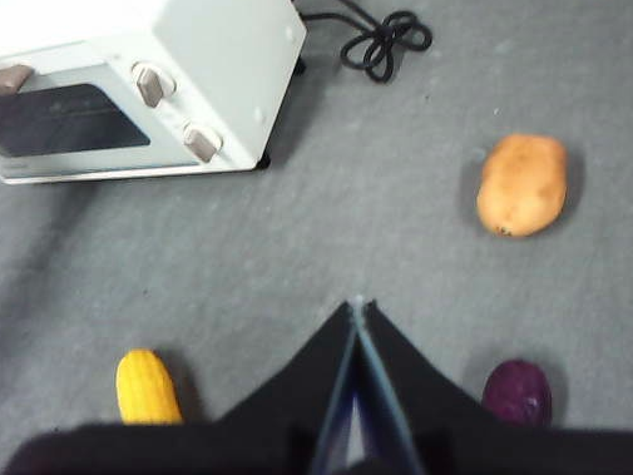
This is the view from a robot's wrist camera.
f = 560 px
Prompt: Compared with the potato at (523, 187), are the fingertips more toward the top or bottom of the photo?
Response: bottom

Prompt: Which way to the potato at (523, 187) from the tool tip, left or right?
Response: right

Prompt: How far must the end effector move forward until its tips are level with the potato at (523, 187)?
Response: 0.278 meters

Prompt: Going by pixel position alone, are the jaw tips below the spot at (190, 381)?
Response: no

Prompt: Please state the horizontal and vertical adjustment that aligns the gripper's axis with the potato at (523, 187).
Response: right: 0.120 meters, down: 0.066 meters

